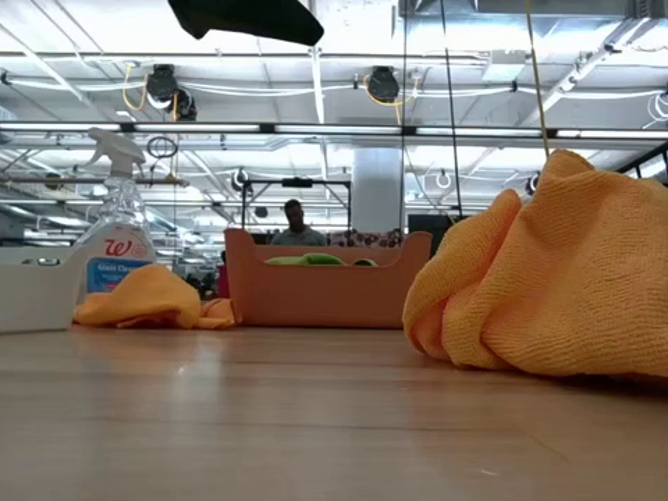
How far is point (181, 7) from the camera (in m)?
0.271
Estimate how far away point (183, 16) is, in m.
0.277
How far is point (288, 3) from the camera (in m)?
0.249
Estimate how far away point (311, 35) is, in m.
0.248
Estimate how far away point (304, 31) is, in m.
0.248
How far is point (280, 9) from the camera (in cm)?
24.9
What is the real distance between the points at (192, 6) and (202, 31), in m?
0.040
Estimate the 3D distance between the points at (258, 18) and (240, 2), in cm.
1.5
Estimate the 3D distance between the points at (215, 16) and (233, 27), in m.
0.012
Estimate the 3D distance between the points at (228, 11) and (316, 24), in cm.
5.0
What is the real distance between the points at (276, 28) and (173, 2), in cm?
7.3
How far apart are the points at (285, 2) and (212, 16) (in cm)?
4.3
